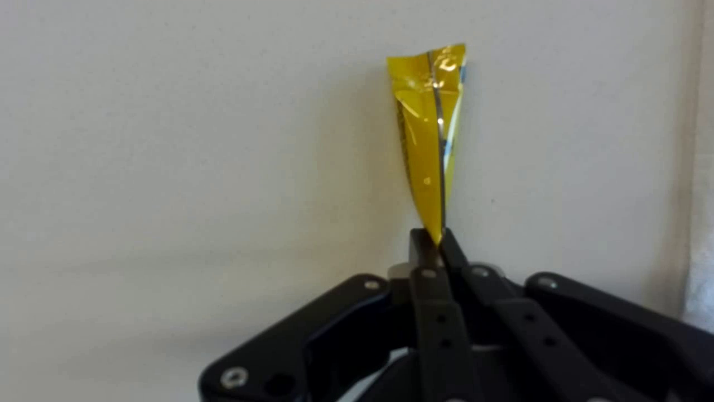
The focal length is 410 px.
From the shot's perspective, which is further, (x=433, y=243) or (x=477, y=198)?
(x=477, y=198)

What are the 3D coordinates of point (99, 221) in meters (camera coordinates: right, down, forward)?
(-0.107, 0.007, 0.169)

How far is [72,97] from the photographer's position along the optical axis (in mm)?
155

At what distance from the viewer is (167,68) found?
15.3 centimetres

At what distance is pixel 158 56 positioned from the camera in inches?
5.96

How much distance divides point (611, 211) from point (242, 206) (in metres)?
0.157

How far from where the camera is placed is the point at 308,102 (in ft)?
0.518

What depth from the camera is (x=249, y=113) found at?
0.520 ft

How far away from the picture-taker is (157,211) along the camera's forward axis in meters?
0.169

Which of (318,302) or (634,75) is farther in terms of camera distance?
(634,75)

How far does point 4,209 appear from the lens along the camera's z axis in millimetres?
167

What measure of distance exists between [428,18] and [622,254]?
133mm

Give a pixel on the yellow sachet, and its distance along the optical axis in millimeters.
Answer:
(425, 133), 146 millimeters

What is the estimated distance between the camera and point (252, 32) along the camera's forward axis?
0.493ft

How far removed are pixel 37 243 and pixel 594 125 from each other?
0.768 feet

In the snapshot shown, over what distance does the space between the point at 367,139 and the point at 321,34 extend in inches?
1.68

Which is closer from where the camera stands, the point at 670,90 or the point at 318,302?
the point at 318,302

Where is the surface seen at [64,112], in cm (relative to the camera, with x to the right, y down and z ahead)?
(-11.2, -3.5, 15.6)

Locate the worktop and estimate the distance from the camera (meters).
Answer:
[223,139], 0.161 meters
